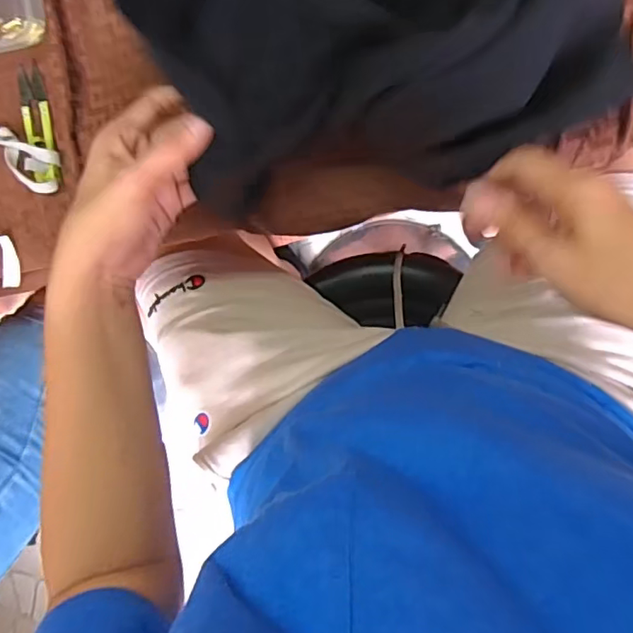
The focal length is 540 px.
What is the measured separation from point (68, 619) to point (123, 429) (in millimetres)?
103

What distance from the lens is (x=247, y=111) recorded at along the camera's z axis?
0.32m

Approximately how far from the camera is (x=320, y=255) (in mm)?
1079

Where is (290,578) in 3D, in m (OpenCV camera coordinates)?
(-0.012, 0.121, 0.275)

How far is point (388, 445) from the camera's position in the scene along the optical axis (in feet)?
1.16

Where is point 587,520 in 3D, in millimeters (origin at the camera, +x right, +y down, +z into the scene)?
(124, 91, 262)

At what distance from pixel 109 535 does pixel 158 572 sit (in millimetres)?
45

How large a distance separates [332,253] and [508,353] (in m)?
0.63

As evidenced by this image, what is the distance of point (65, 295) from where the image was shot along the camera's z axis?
32.0 cm

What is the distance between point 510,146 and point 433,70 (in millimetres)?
65

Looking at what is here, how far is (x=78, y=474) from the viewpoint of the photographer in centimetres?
35.0

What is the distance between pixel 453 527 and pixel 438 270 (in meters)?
0.36

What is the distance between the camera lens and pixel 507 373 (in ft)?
1.46

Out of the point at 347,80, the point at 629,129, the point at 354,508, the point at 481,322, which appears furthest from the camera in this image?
the point at 481,322

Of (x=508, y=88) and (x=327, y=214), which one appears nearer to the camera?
(x=508, y=88)

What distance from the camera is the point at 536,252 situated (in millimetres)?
298

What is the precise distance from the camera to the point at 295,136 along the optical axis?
0.34 metres

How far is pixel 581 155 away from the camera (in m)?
0.40

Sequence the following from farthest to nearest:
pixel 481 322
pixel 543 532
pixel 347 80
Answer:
1. pixel 481 322
2. pixel 347 80
3. pixel 543 532

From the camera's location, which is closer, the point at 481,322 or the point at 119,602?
the point at 119,602

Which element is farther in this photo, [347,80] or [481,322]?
[481,322]

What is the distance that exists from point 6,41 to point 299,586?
45.0cm

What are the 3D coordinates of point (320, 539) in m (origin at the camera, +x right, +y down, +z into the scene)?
(0.002, 0.106, 0.281)
